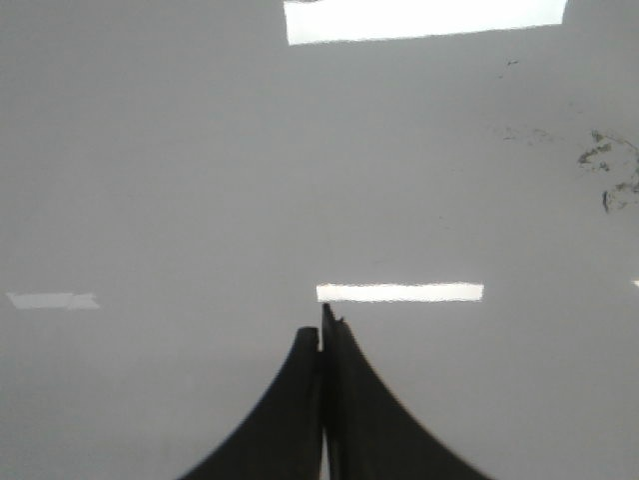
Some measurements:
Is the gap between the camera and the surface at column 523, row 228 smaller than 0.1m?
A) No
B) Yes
A
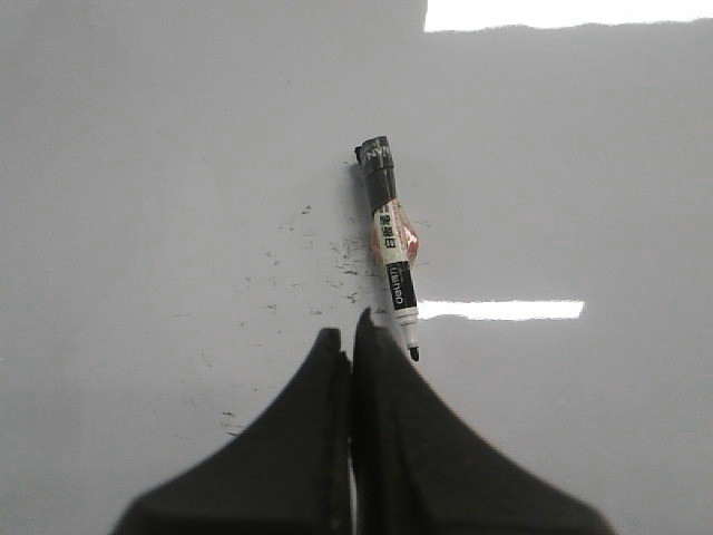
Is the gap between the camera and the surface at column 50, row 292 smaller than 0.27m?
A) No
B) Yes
A
